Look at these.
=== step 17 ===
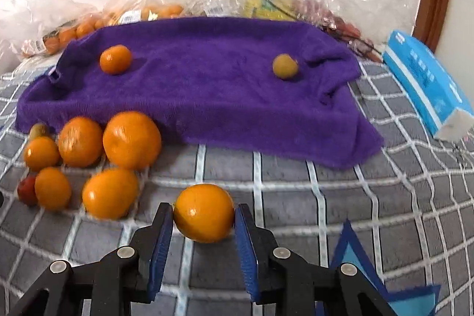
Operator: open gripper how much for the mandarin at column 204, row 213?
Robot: 3.0 cm.
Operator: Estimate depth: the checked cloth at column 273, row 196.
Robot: 14.6 cm.
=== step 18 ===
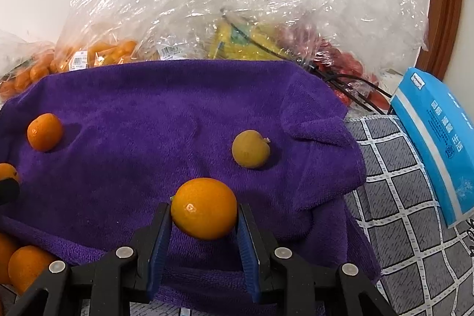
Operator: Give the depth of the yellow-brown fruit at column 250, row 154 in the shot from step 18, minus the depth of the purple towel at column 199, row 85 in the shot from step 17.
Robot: -7.4 cm.
